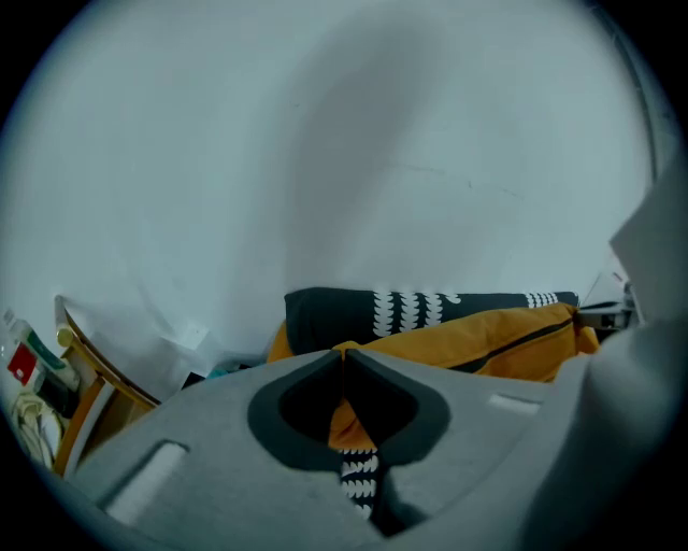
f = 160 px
<question>distance camera the point at (377, 314)</question>
<answer>around 36.7 cm</answer>
<question>The point at (421, 164): less than 10 cm from camera? (yes/no)</question>
<answer>no</answer>
<question>Note to self: check how much farther the point at (216, 227) is from the camera than the point at (243, 133).</question>
<answer>around 9.3 cm</answer>
<question>What's the camera's distance to the point at (366, 224)?</question>
<answer>around 31.8 cm</answer>
<question>Guess how far the point at (319, 228) is from the lens.</question>
<answer>around 32.2 cm</answer>
